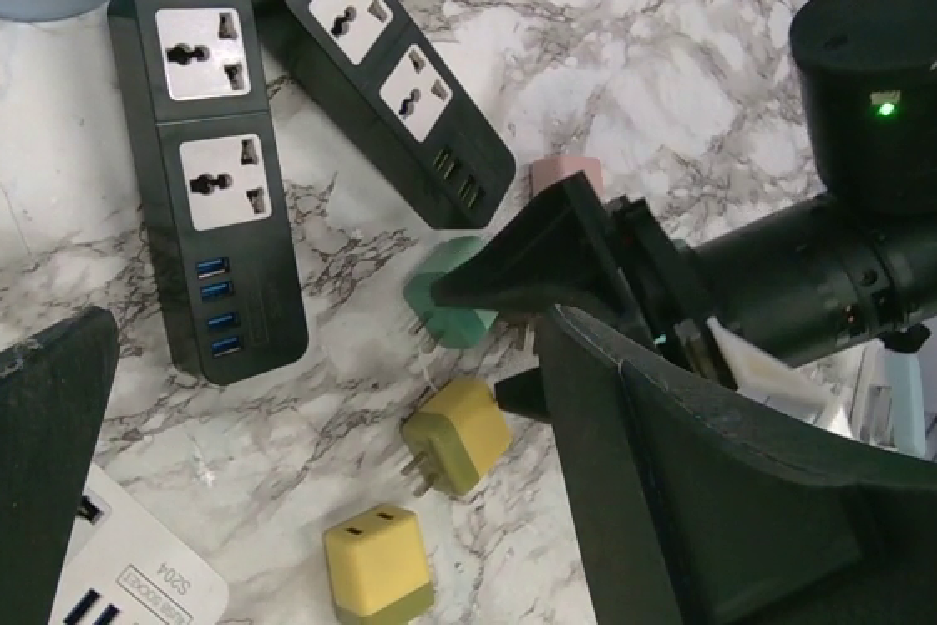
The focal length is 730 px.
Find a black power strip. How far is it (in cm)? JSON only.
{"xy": [179, 15], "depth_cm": 27.2}
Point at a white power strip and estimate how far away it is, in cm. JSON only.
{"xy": [136, 579], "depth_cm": 25.4}
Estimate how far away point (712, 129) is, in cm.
56.6
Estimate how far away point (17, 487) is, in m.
0.104
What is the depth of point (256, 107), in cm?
28.9
